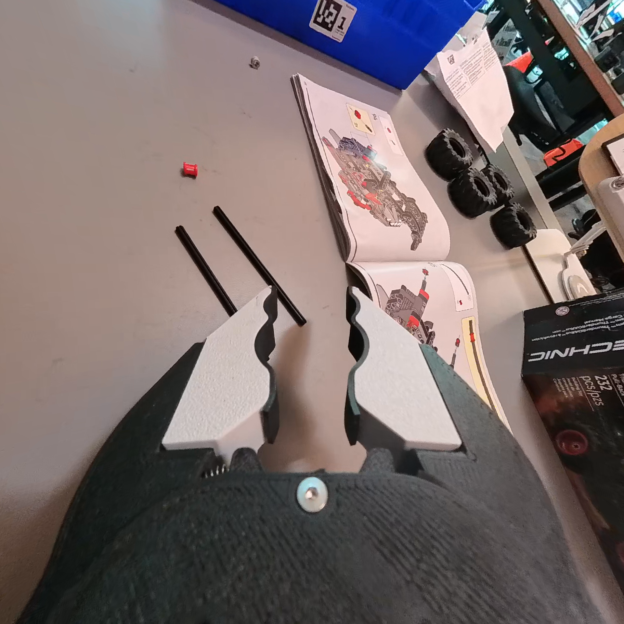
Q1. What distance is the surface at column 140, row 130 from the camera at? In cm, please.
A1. 16.6 cm

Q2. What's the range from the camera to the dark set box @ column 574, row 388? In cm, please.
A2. 23.6 cm

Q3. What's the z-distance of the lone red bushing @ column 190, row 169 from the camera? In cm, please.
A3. 16.7 cm

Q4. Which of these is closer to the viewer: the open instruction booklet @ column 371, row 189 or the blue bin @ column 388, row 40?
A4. the open instruction booklet

